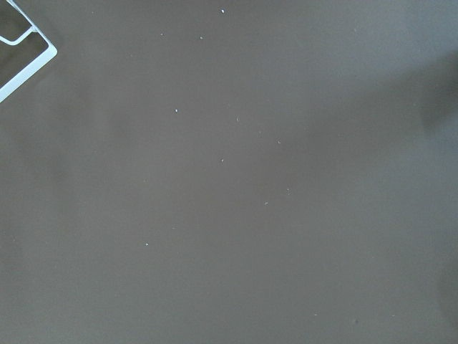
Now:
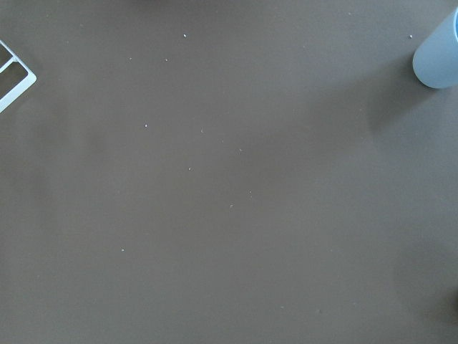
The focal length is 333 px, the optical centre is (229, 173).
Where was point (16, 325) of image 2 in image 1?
[29, 319]
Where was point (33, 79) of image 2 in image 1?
[53, 52]
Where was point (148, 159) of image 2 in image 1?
[177, 148]
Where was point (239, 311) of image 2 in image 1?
[269, 317]
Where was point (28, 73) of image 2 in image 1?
[49, 45]
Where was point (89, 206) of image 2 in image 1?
[111, 195]
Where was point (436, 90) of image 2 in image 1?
out of view
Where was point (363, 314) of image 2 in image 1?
[402, 328]
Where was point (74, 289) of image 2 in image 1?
[92, 284]
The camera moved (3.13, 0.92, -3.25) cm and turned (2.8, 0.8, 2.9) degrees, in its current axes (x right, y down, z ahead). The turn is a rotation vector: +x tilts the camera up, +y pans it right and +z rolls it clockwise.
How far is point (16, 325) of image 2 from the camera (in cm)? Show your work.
Match in image 1: (29, 319)
Lens distortion: small
With the camera's turn undone = (29, 319) rotated by (-2.8, -0.8, -2.9) degrees = (26, 351)
Disparity in y = 351 - 325 = 26 px
Pixels from centre = 351 - 173 = 178 px
Depth = (focal length * move down - pixels from centre * move ahead) / disparity = (333 * 0.92 - 178 * (-3.25)) / 26 = (306.36 - (-578.5)) / 26 = 884.86 / 26 = 34.0 cm
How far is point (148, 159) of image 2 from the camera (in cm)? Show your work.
Match in image 1: (177, 148)
Lens distortion: small
With the camera's turn undone = (177, 148) rotated by (-2.8, -0.8, -2.9) degrees = (172, 167)
Disparity in x = 172 - 148 = 24 px
Pixels from centre = 172 - 229 = -57 px
Depth = (focal length * move right - pixels from centre * move ahead) / disparity = (333 * 3.13 - (-57) * (-3.25)) / 24 = (1042.29 - 185.25) / 24 = 857.04 / 24 = 35.7 cm
